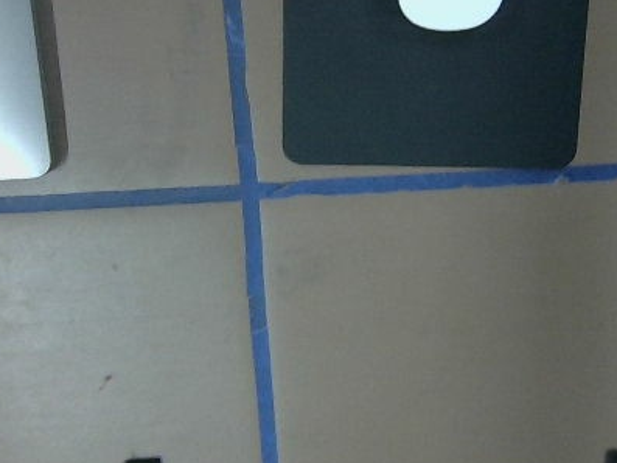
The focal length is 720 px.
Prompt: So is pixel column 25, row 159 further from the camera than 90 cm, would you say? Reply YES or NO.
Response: NO.

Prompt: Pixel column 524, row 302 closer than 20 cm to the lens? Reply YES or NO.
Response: NO.

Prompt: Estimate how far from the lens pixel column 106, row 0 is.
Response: About 39.0 cm.

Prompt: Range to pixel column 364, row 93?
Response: Around 39.7 cm.

